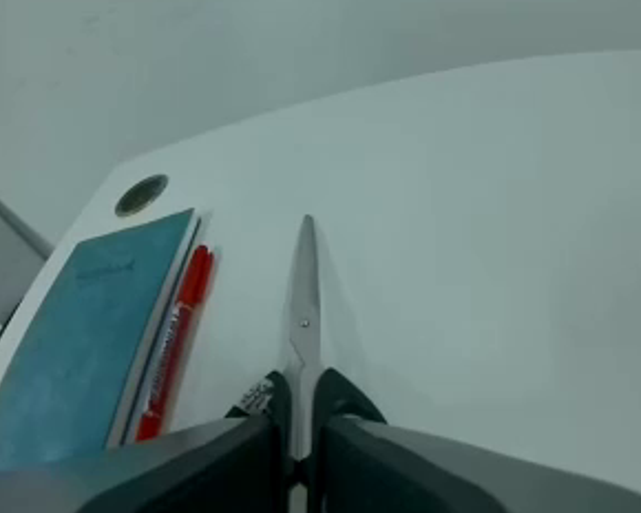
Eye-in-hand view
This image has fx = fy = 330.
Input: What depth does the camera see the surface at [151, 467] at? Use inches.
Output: About 2.5 inches
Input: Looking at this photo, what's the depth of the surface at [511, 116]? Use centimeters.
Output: About 24.3 centimeters
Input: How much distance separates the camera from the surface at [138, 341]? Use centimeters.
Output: About 17.6 centimeters
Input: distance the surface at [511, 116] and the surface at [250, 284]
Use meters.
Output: About 0.242 meters
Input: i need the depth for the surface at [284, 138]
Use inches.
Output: About 12.5 inches
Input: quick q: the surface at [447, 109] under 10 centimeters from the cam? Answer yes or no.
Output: No
